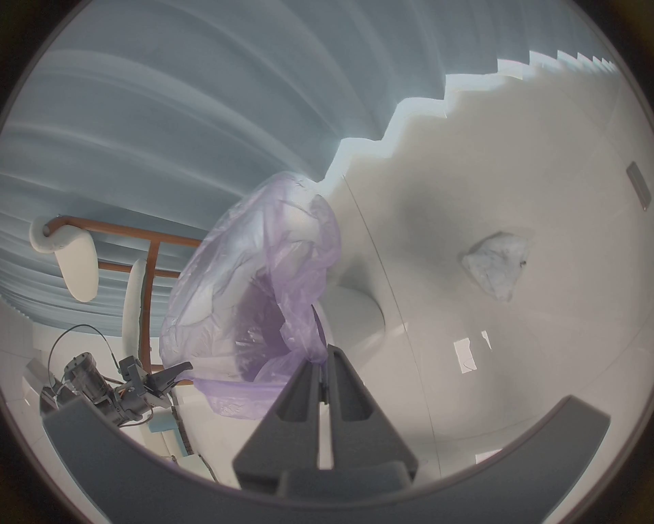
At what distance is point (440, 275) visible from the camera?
0.299 m

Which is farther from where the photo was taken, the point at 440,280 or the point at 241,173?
the point at 241,173

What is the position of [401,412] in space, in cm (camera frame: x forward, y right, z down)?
(28.4, 15.9, 31.6)

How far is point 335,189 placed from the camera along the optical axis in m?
0.491

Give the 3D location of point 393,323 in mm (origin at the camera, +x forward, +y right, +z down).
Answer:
(345, 143, 128)

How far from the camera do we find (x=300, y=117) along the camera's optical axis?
1.113 feet

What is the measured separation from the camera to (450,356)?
0.853ft

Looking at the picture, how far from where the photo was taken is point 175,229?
0.462 m

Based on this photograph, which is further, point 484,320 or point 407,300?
point 407,300

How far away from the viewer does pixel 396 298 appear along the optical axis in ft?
1.152

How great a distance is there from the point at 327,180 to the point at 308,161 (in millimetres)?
102

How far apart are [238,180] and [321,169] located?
229 mm

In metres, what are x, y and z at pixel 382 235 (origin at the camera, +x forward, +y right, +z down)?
(0.388, 0.128, -0.060)

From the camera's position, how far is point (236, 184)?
16.24 inches

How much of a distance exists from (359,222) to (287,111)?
31.2 centimetres

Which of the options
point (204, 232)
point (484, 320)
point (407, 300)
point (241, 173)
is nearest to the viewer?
point (484, 320)

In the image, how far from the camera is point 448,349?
0.265m

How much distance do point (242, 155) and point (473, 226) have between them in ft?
1.805

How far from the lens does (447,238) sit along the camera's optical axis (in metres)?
0.297

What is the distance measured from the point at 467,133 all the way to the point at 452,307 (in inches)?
14.81

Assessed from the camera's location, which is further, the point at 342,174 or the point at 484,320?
the point at 342,174

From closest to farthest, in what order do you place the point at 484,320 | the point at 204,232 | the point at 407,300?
the point at 484,320 < the point at 407,300 < the point at 204,232

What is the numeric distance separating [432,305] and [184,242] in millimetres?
636
